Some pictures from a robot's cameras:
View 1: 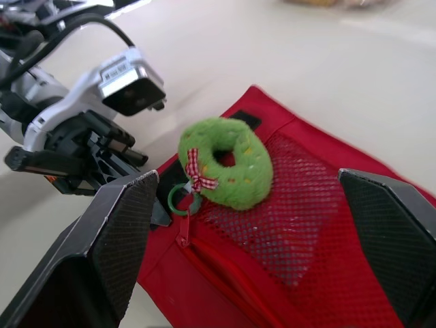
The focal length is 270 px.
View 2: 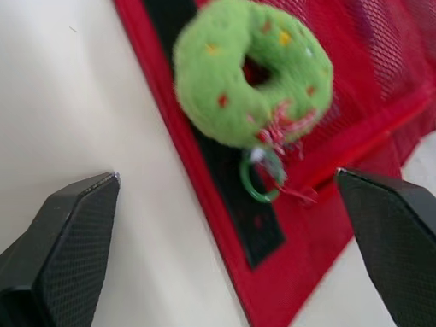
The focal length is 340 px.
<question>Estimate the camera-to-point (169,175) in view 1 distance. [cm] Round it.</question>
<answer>22</answer>
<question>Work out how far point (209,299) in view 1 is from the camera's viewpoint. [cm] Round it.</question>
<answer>16</answer>
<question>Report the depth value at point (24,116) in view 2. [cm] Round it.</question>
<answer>8</answer>
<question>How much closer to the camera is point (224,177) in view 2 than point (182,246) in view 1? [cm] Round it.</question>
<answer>6</answer>
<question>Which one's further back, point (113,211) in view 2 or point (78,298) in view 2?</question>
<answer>point (113,211) in view 2</answer>
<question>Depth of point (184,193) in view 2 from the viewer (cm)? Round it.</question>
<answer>11</answer>
